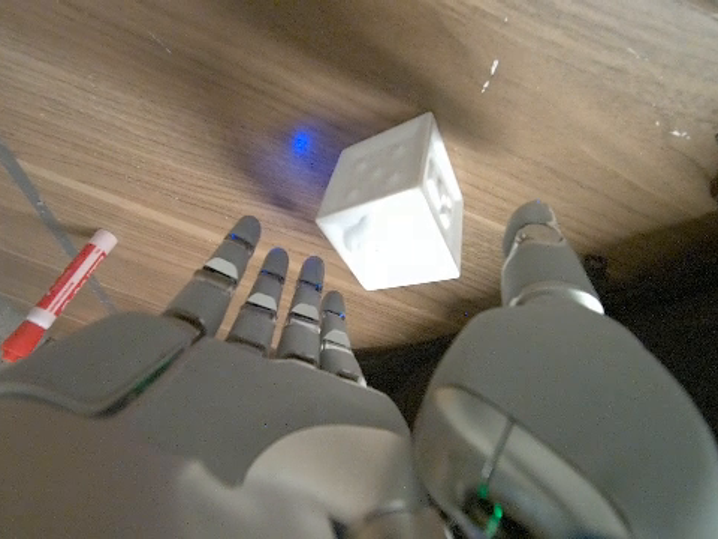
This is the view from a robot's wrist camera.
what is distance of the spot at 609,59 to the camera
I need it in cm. Roughly 13.5 centimeters
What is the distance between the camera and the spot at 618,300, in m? Roughly 0.198 meters
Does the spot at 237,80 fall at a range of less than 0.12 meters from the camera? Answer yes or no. No
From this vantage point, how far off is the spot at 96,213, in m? Roughly 0.285 meters
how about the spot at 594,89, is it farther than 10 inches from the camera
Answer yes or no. No
